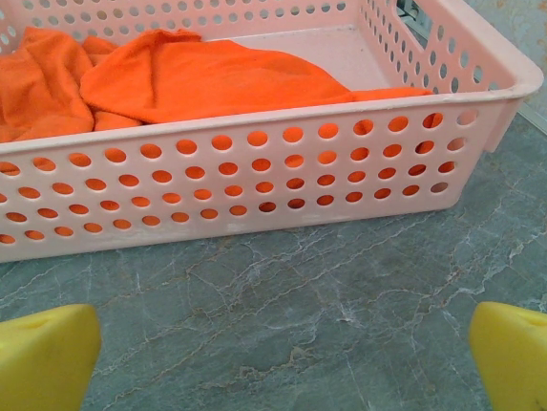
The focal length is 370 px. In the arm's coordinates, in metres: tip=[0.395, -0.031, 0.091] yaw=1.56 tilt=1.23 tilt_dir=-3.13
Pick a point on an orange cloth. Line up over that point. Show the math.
Orange cloth: pixel (59, 86)
Spot straight below the gripper: (300, 404)
Error right in the image ≈ -0.166 m
Error up in the image ≈ 0.199 m
Image right, in the arm's axes = (cos(yaw), sin(yaw)) = (cos(1.56), sin(1.56)) = (0.011, 1.000)
Image up, in the arm's axes = (-sin(yaw), cos(yaw)) = (-1.000, 0.011)
Move = error right × image right + error up × image up = -0.166 × (0.011, 1.000) + 0.199 × (-1.000, 0.011) = (-0.201, -0.164) m
Target = tip + move = (0.395, -0.031) + (-0.201, -0.164) = (0.194, -0.195) m
Distance to move = √((-0.201)² + (-0.164)²) = 0.259 m
Lined up before moving (within 0.02 m)? 0.259 ≥ 0.02, so no
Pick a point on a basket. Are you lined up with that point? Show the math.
Basket: pixel (174, 183)
Spot straight below the gripper: (300, 404)
Error right in the image ≈ -0.051 m
Error up in the image ≈ 0.076 m
Image right, in the arm's axes = (cos(yaw), sin(yaw)) = (cos(1.56), sin(1.56)) = (0.011, 1.000)
Image up, in the arm's axes = (-sin(yaw), cos(yaw)) = (-1.000, 0.011)
Move = error right × image right + error up × image up = -0.051 × (0.011, 1.000) + 0.076 × (-1.000, 0.011) = (-0.077, -0.050) m
Target = tip + move = (0.395, -0.031) + (-0.077, -0.050) = (0.318, -0.081) m
Distance to move = √((-0.077)² + (-0.050)²) = 0.092 m
Lined up (within 0.02 m)? 0.092 ≥ 0.02, so no
